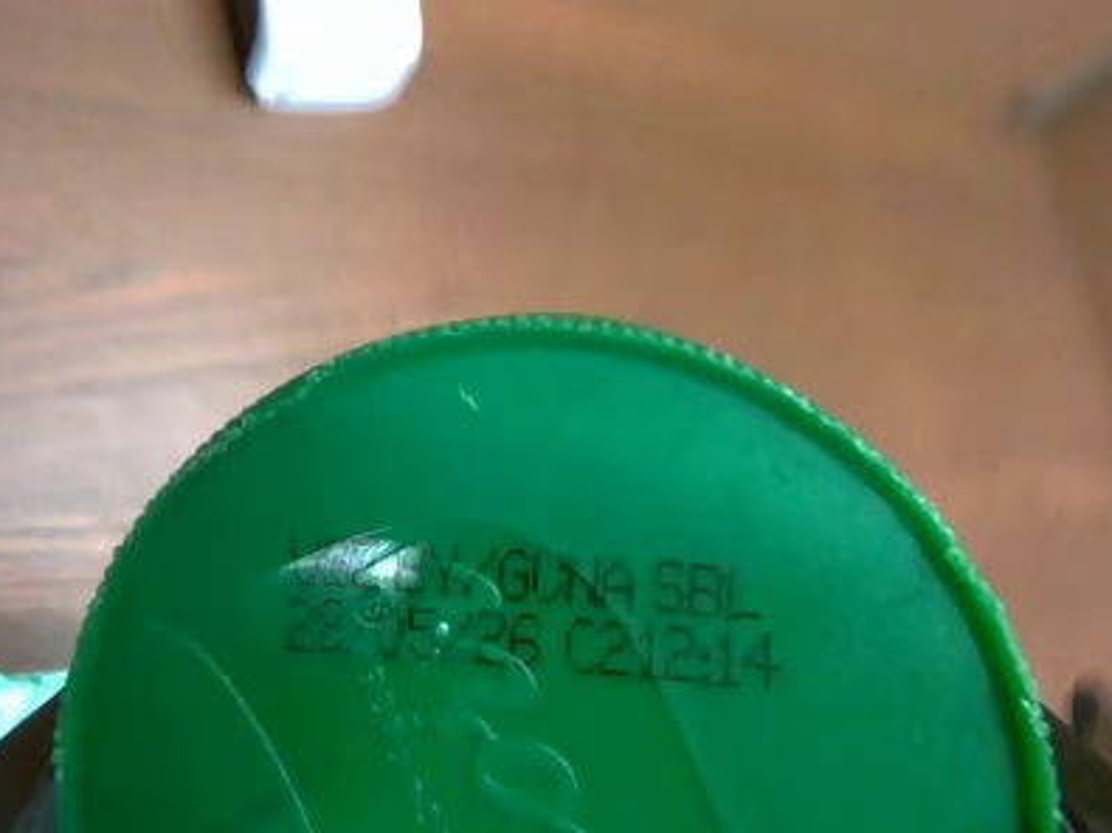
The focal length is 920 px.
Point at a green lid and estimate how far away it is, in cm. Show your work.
Location: (539, 603)
Edge pixels: (105, 585), (981, 585)
Span in pixels = 981 − 105 = 876 px
True span ≈ 6.5 cm
Distance = focal length × true span ÷ span in pixels = 920 × 6.5 ÷ 876 = 6.8 cm
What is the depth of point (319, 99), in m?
0.514
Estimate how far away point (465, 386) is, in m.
0.071
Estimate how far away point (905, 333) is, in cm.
77.3
